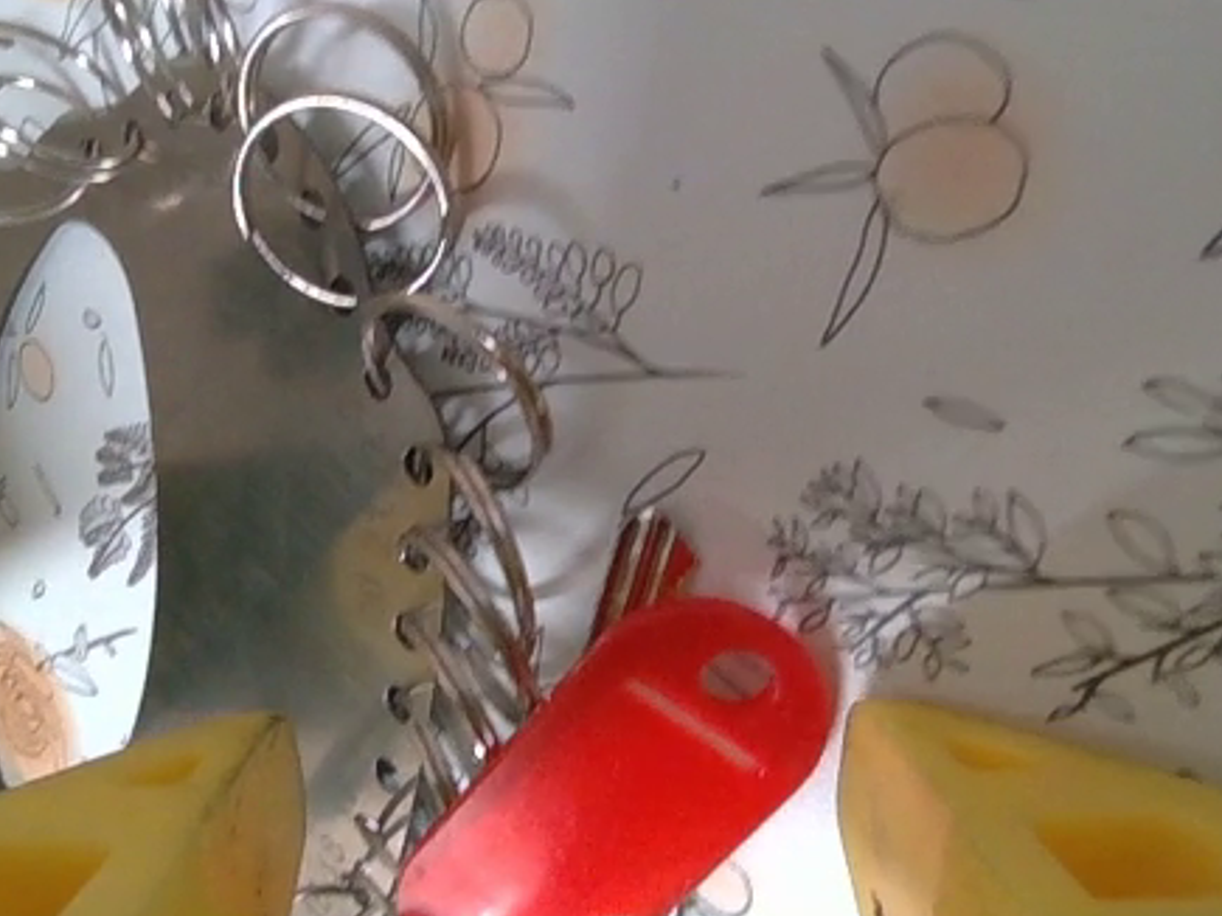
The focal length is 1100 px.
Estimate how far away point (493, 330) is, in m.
0.109
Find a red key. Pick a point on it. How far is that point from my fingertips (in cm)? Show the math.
Where the fingertips would meet: at (572, 757), depth ≈ 9.3 cm
Red key: at (692, 720), depth ≈ 9.1 cm
Forward = object depth - fingertip depth = 9.1 - 9.3 = -0.2 cm
Right of the fingertips ≈ 1.0 cm
Down from the fingertips ≈ -0.4 cm
Distance = √(forward² + right² + down²) = √((-0.2)² + 1.0² + (-0.4)²) = 1.1 cm
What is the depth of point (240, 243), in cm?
12.8
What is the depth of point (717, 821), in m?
0.092
